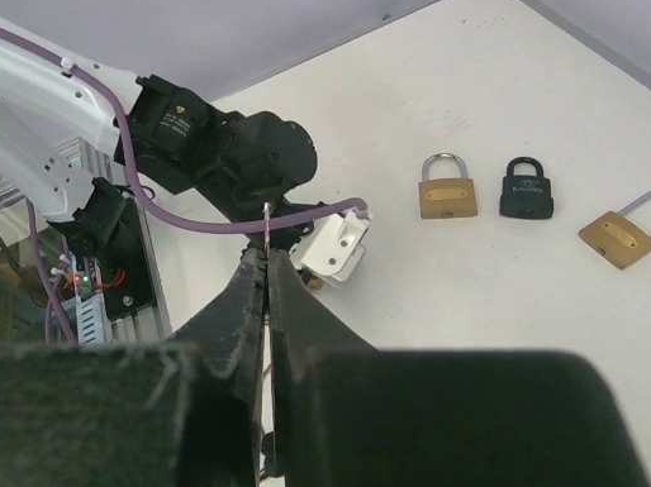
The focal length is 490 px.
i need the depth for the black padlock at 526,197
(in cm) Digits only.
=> 57.2
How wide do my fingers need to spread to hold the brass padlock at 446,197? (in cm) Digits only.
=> 6.4
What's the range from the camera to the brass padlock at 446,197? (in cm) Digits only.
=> 60.8
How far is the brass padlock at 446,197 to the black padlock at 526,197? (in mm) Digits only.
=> 89
